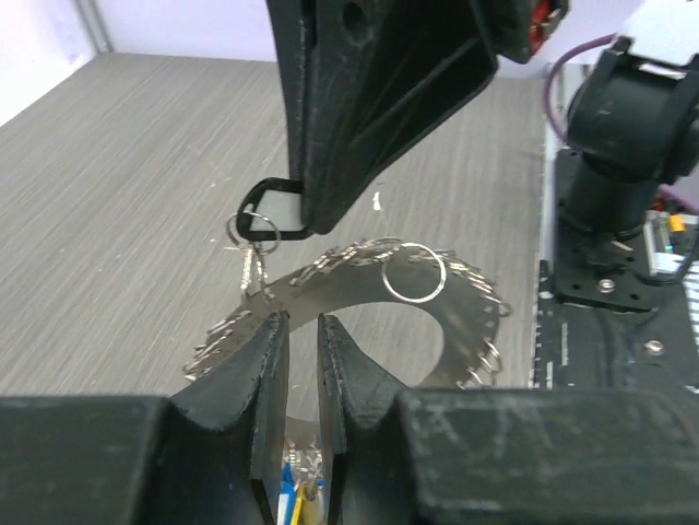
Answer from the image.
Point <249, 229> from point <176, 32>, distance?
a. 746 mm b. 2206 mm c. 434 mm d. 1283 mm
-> a. 746 mm
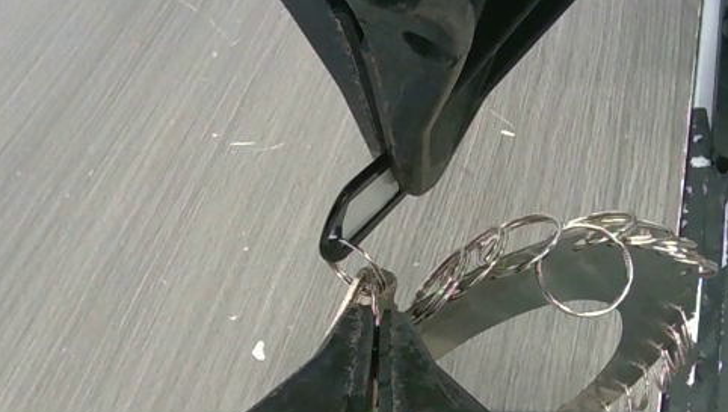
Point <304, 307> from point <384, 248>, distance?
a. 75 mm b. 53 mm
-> b. 53 mm
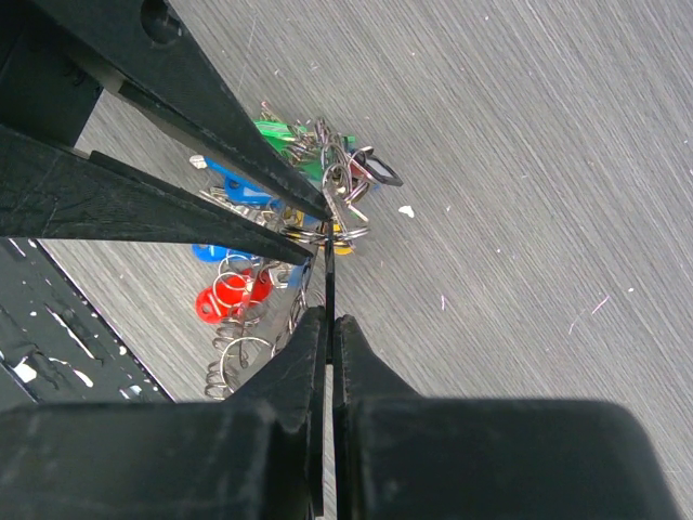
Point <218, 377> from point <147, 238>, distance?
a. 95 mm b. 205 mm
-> b. 205 mm
